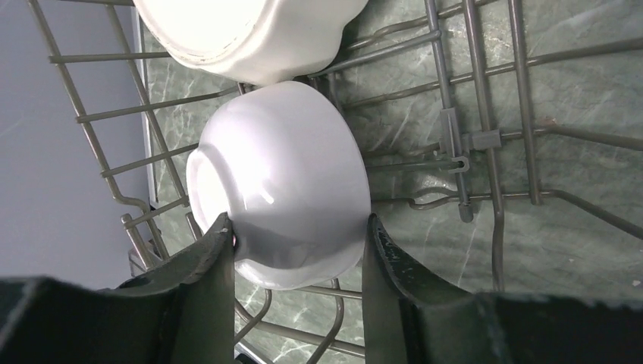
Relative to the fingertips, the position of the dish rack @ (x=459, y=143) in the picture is higher.
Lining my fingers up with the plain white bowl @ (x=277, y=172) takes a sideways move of 0.4 inches to the left.
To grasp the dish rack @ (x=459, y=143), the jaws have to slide right.
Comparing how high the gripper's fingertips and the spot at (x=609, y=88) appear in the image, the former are lower.
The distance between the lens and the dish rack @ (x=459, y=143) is 6.1 inches.
